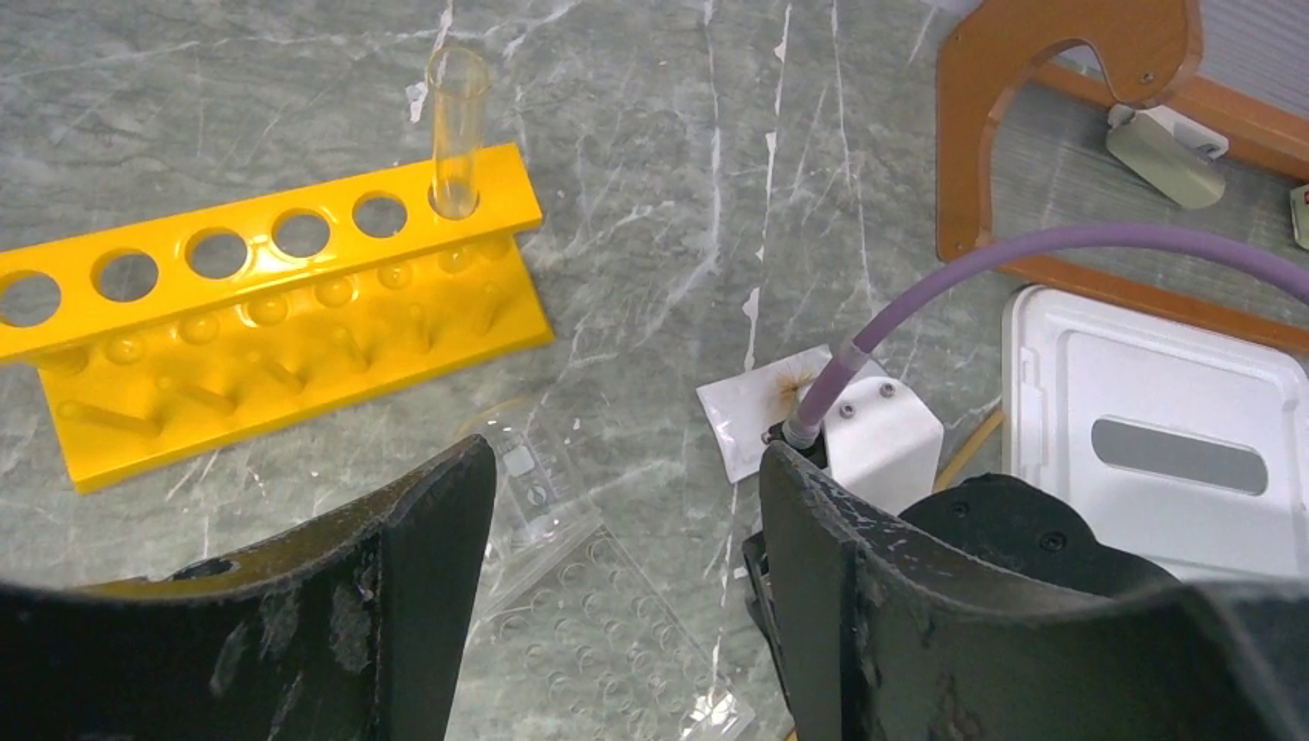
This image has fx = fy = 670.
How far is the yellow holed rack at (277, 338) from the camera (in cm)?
30.8
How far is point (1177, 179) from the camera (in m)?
0.526
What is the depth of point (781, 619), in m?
0.124
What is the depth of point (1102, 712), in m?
0.042
